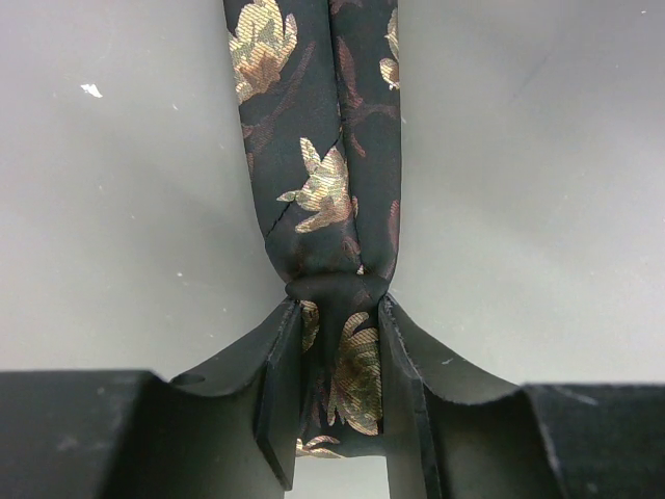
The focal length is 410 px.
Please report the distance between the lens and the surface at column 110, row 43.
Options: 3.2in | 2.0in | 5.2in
5.2in
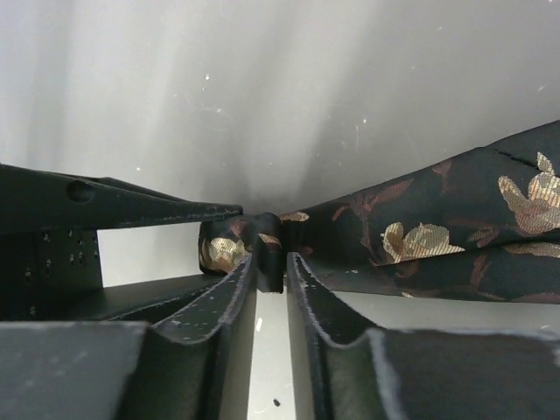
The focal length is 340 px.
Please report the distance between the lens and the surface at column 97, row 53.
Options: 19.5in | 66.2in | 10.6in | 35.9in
10.6in
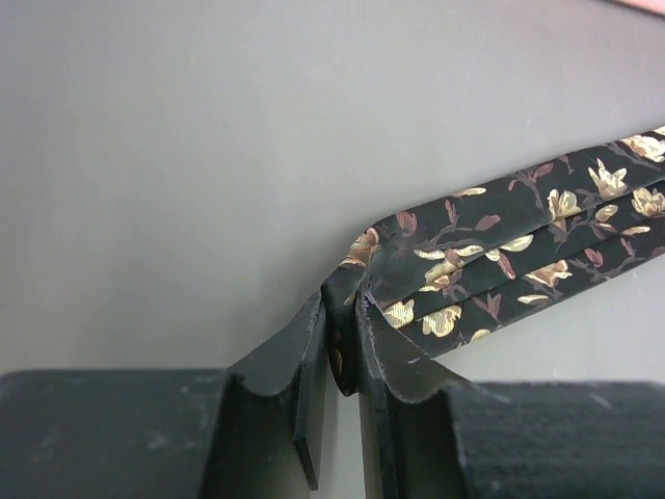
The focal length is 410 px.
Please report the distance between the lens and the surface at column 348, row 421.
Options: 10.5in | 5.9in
5.9in
